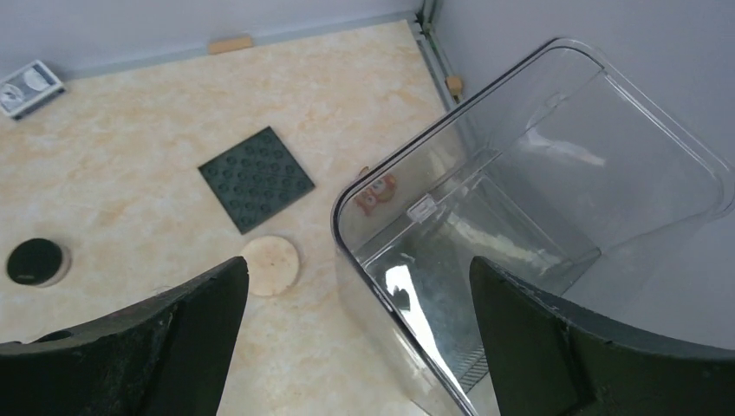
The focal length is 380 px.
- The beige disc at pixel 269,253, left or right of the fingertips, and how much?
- About 5.3 inches to the left.
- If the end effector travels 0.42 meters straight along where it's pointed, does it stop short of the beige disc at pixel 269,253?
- No
